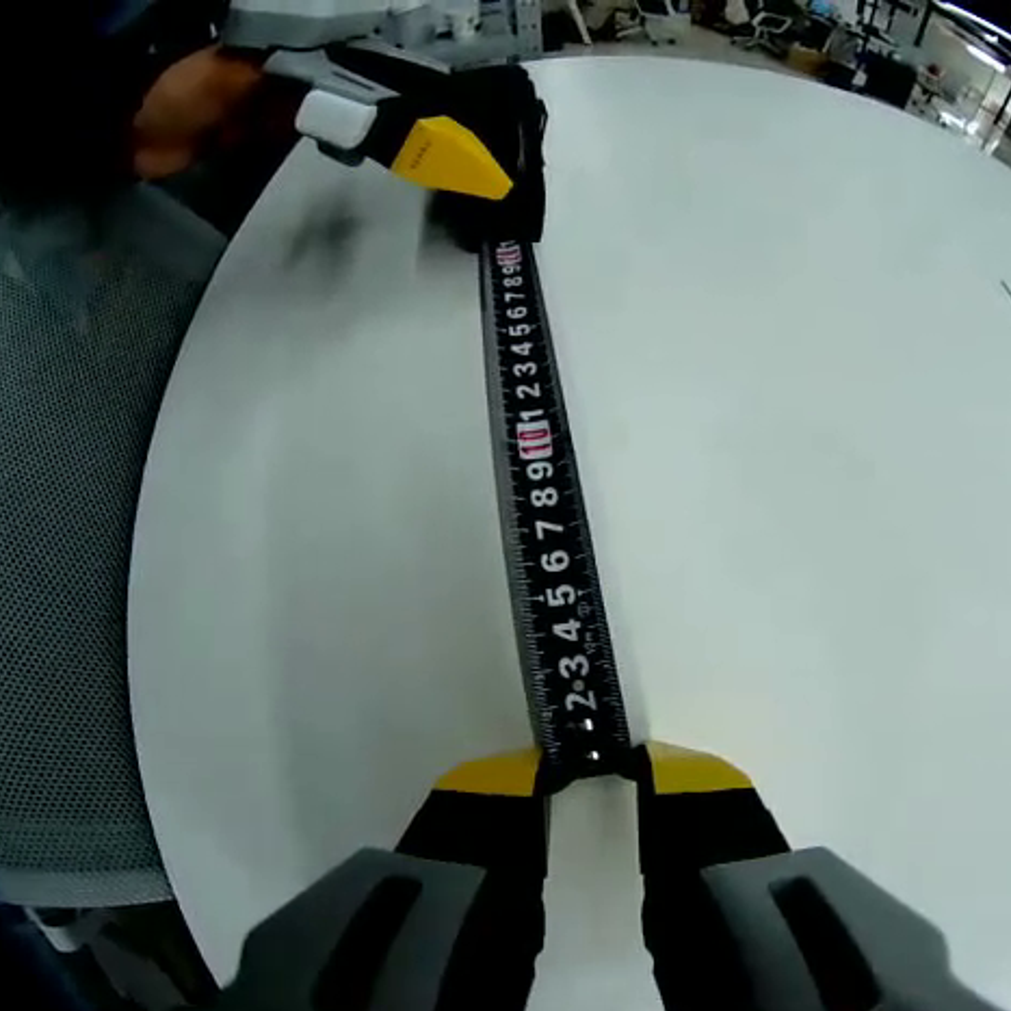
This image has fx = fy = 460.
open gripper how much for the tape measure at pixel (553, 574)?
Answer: 2.5 cm
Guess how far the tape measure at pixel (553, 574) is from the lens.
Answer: 13.2 cm
